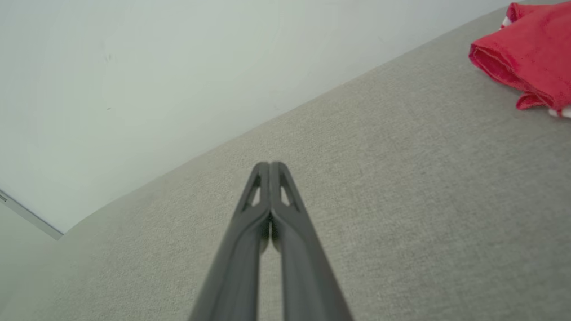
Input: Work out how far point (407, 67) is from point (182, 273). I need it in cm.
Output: about 37.2 cm
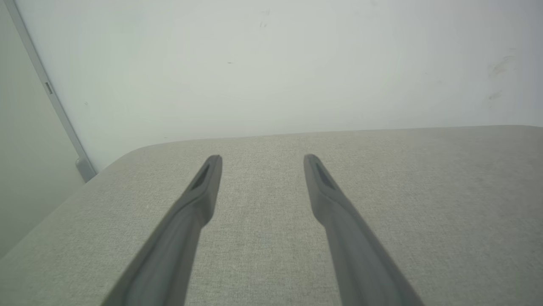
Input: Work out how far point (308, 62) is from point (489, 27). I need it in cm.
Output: about 53.6 cm
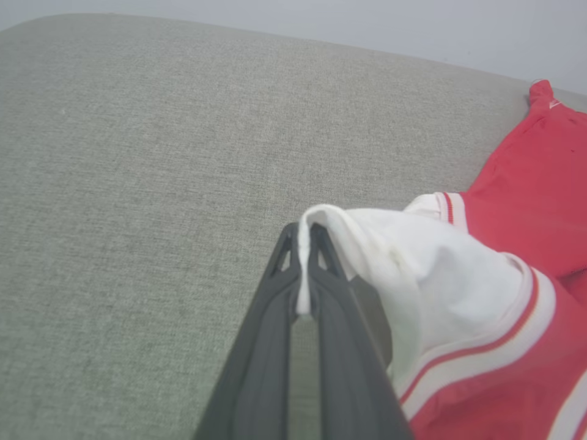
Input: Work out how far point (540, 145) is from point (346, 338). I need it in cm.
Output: about 30.3 cm
